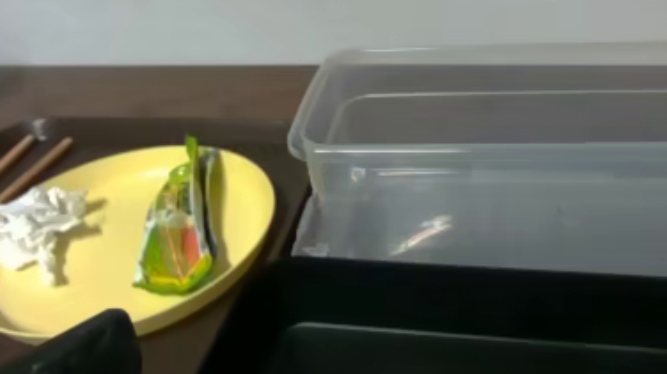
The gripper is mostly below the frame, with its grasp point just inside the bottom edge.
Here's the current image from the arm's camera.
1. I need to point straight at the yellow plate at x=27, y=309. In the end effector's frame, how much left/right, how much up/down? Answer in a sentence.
Go 218 millimetres to the left and 146 millimetres down.
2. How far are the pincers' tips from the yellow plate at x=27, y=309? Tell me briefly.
roughly 319 millimetres
